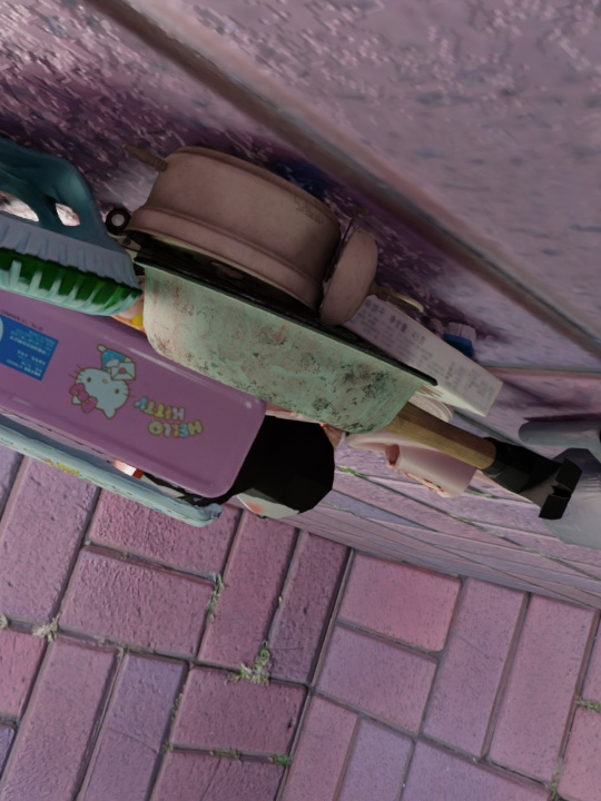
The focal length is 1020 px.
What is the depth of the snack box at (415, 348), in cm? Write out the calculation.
Edges: (355, 312), (491, 407)
Physical span parallel to the image plane ~ 9.4 cm
Apparent span = sqrt((491 - 355)**2 + (407 - 312)**2) = 166 px
Depth = focal length * physical span / apparent span = 1020 * 9.4 / 166 = 57.8 cm
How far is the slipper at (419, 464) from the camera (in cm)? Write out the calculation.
Edges: (352, 435), (461, 495)
Physical span parallel to the image plane ~ 11.7 cm
Apparent span = sqrt((461 - 352)**2 + (495 - 435)**2) = 124 px
Depth = focal length * physical span / apparent span = 1020 * 11.7 / 124 = 96.2 cm
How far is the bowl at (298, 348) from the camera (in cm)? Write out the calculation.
Edges: (145, 275), (431, 385)
Physical span parallel to the image plane ~ 14.9 cm
Apparent span = sqrt((431 - 145)**2 + (385 - 275)**2) = 306 px
Depth = focal length * physical span / apparent span = 1020 * 14.9 / 306 = 49.7 cm
